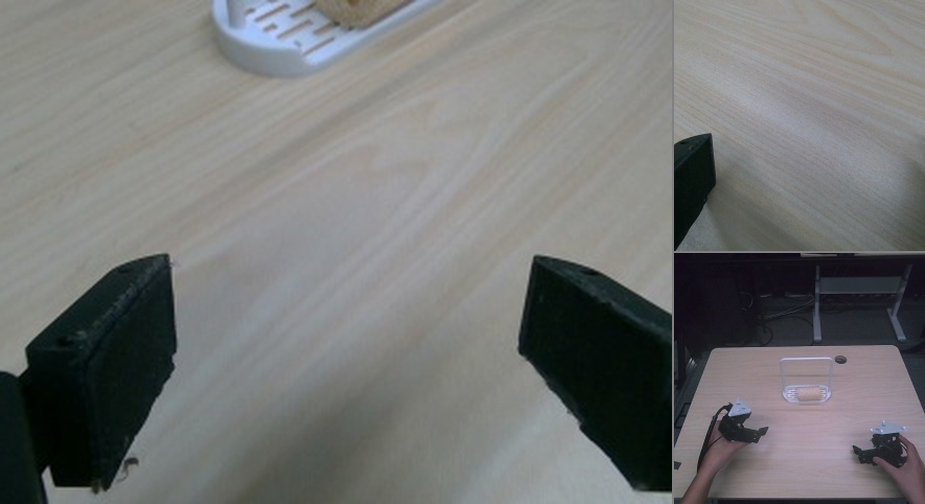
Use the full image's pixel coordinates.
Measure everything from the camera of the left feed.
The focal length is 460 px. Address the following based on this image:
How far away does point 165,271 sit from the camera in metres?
0.090

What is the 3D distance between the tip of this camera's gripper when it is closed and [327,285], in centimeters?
4.6

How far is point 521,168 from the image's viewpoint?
7.52 inches

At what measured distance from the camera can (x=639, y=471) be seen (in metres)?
0.073

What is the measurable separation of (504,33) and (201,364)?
21.6 centimetres

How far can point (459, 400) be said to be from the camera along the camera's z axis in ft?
0.470

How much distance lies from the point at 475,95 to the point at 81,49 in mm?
190

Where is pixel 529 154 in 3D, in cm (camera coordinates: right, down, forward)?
(8.1, -4.1, 19.5)

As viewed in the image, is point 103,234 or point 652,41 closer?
point 103,234

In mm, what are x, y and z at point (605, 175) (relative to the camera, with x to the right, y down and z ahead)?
(110, -31, 192)

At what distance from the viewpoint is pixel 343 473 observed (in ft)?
0.429

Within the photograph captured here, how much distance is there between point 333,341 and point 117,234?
89mm

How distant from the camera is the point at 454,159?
7.54 inches

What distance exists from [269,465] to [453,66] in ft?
0.625

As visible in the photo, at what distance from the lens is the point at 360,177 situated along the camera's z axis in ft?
0.603

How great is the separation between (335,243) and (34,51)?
0.179m

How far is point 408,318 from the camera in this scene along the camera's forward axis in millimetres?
155

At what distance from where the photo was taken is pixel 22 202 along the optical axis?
0.169 meters

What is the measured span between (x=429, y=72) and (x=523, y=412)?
154 mm

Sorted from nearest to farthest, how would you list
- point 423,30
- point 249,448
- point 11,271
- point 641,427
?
point 641,427, point 249,448, point 11,271, point 423,30

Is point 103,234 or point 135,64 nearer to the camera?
point 103,234

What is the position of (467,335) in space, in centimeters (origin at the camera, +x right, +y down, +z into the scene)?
(4.3, 2.7, 15.4)

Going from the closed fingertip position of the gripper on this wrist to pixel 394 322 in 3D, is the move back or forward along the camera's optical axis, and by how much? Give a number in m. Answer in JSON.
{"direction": "forward", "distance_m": 0.040}

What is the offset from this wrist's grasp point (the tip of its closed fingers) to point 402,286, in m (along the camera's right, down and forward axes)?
(0.020, 0.005, 0.047)

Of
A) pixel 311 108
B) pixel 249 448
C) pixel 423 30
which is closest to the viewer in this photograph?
pixel 249 448

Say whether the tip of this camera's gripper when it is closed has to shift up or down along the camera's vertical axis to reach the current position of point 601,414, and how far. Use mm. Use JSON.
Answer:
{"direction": "down", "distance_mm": 20}
